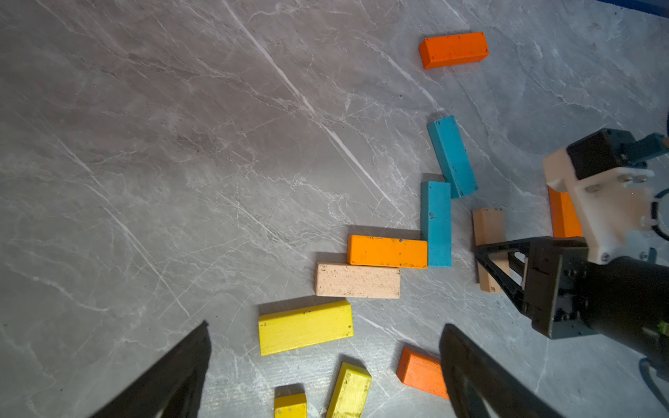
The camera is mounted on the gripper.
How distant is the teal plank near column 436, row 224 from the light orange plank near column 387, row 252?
~7 cm.
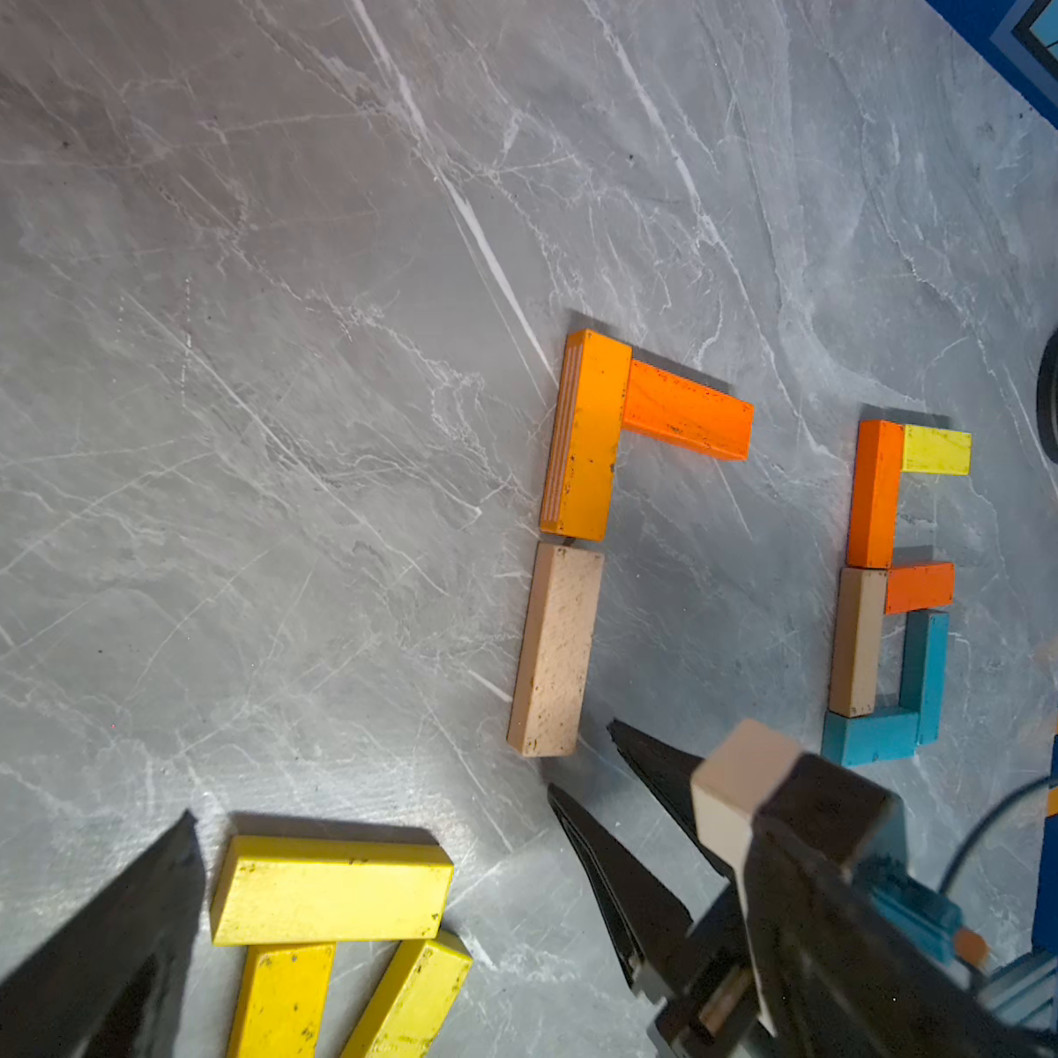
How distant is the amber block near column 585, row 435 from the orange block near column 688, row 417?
~6 cm.
